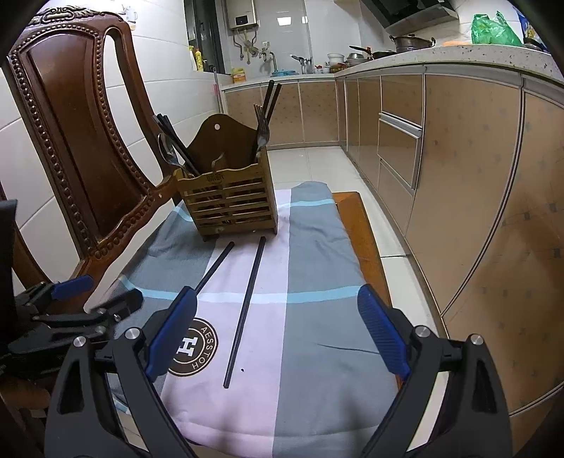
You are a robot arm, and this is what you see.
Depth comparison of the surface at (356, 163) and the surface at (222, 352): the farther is the surface at (356, 163).
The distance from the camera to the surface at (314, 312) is 224 mm.
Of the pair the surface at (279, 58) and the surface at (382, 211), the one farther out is the surface at (279, 58).
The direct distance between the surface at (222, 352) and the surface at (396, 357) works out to 190 mm.
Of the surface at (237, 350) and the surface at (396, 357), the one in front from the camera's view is the surface at (396, 357).
